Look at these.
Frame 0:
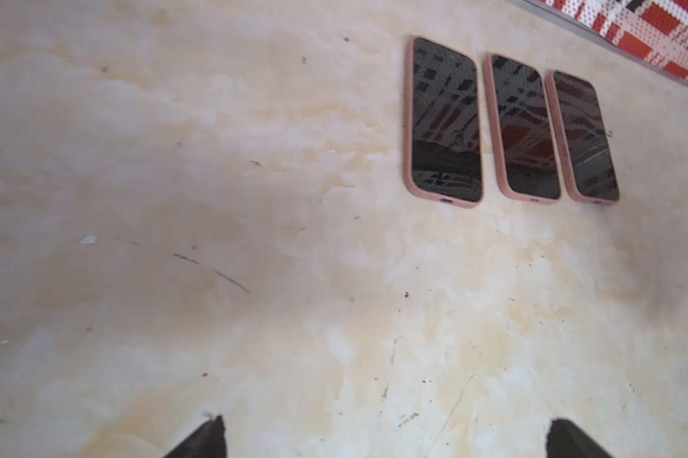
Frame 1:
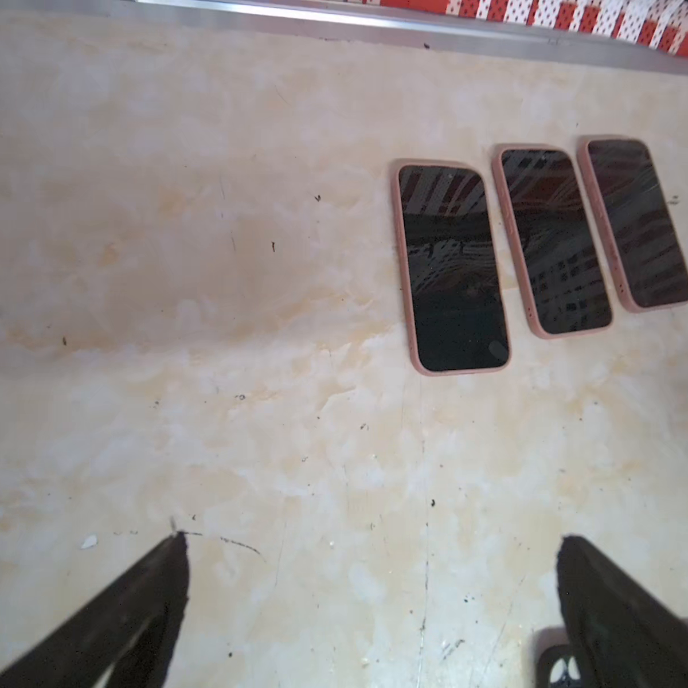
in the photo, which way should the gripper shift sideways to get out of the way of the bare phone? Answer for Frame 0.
left
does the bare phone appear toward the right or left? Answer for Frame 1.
right
